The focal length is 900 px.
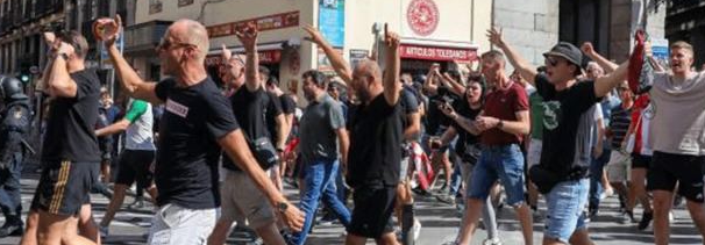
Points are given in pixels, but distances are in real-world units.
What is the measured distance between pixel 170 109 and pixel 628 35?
17.6 m

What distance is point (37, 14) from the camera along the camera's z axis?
4480 centimetres

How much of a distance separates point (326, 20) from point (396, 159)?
486 inches

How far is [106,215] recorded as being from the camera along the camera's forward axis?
8787mm

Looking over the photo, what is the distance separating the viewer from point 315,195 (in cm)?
779

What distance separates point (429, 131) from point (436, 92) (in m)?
1.50

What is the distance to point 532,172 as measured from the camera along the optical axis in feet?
19.0

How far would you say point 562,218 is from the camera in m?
5.52

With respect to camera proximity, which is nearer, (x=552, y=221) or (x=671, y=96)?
(x=552, y=221)

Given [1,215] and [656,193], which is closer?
[656,193]

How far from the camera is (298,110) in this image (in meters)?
15.7

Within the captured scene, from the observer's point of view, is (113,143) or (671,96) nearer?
(671,96)

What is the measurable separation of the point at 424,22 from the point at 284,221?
15.1 meters

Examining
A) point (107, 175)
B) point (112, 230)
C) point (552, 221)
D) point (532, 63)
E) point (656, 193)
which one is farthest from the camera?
point (532, 63)

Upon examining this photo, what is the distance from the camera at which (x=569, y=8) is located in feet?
79.7

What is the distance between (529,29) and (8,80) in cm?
1300

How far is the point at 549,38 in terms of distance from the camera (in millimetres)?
20034

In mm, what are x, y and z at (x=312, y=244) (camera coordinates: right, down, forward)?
(-387, 1176, 8637)

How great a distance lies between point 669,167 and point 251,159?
12.3 feet

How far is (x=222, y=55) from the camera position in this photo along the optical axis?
24.3ft

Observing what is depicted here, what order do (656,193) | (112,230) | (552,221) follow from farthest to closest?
(112,230) > (656,193) > (552,221)

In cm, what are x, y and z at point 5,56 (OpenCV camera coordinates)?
(-2111, -403, 5410)

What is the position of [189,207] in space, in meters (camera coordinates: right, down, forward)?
(-0.79, 0.41, 4.30)
